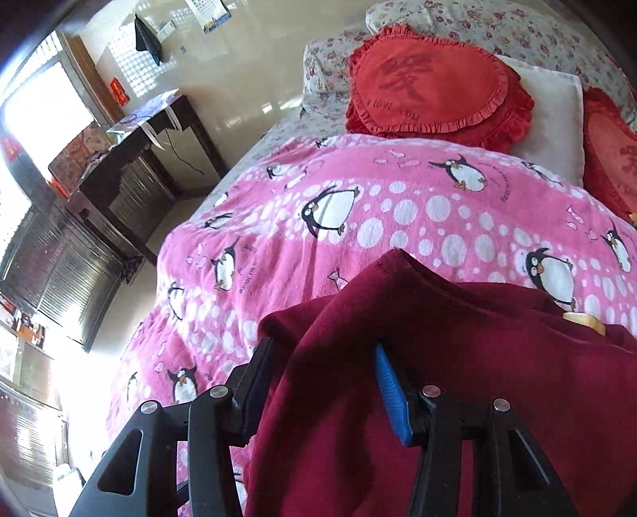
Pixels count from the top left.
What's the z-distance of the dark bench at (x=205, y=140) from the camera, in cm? 130 centimeters.
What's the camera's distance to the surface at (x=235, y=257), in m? 0.23 meters.
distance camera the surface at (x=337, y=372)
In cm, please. 11 centimeters.
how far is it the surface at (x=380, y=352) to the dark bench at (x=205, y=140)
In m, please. 1.72 meters.
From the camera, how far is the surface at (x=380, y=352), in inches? 4 inches.
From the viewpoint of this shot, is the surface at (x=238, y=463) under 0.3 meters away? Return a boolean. True
